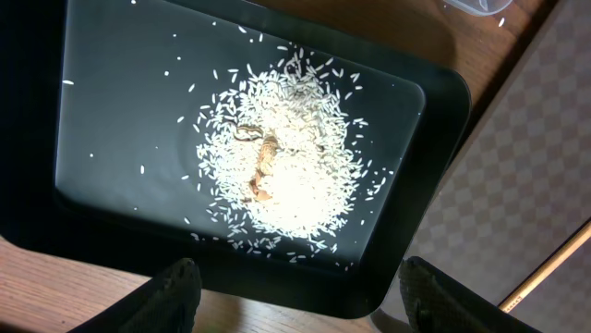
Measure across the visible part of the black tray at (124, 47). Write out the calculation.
Physical span ≈ 27.2 cm
Edges: (6, 96), (432, 191)
Span in pixels = √((432 − 6)² + (191 − 96)²) = 436 px
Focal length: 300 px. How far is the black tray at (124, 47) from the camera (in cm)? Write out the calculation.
Distance from the camera = focal length × physical span ÷ span in pixels = 300 × 27.2 ÷ 436 = 18.7 cm
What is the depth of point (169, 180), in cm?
22.5
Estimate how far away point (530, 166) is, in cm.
23.4
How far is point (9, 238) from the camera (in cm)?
19.7
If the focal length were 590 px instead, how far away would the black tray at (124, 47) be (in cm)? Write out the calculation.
Distance from the camera = focal length × physical span ÷ span in pixels = 590 × 27.2 ÷ 436 = 36.8 cm
